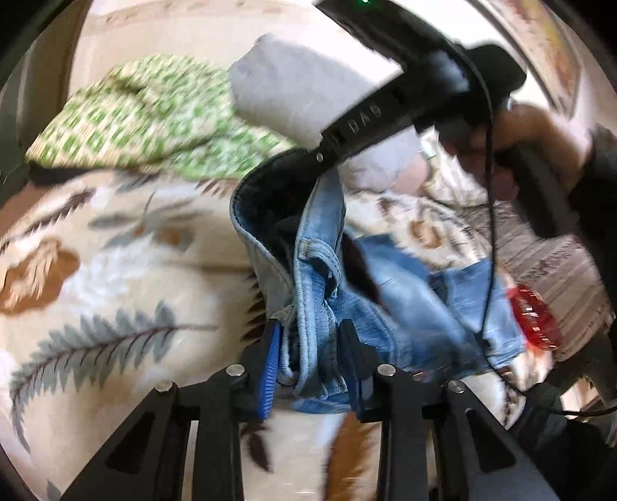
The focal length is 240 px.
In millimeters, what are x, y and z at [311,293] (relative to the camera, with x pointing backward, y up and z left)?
(-103, -19, -1)

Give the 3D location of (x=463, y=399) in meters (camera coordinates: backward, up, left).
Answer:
(-0.052, -0.047, -0.050)

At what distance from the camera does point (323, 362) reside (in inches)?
3.75

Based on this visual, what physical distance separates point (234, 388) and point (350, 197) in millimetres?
511

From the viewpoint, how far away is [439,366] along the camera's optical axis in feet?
0.60

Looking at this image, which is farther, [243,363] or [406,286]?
[406,286]

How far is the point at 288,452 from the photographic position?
12.1 cm

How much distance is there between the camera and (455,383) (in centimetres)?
6.2

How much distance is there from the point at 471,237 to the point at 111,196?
909 millimetres

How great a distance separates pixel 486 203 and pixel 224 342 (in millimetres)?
939

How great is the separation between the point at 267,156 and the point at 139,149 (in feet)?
0.92

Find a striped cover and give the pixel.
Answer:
(560, 277)

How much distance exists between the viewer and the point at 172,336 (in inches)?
6.29

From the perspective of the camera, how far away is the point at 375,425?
0.499 feet

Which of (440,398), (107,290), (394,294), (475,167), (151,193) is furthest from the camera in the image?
(151,193)

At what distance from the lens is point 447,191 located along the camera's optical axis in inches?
29.61

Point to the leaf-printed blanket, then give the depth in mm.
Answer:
(115,277), 175 mm

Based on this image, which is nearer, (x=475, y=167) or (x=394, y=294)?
(x=475, y=167)

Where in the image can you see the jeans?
(327, 269)

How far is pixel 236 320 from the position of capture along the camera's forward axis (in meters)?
0.20
